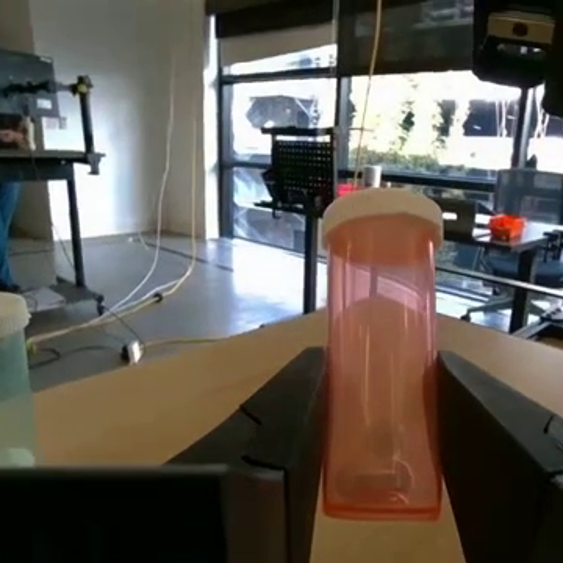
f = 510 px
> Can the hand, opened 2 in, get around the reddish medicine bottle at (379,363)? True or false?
True
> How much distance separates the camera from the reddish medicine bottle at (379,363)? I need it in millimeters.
The reddish medicine bottle at (379,363) sits about 98 mm away.
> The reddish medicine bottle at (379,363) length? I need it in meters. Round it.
My estimate is 0.07 m.
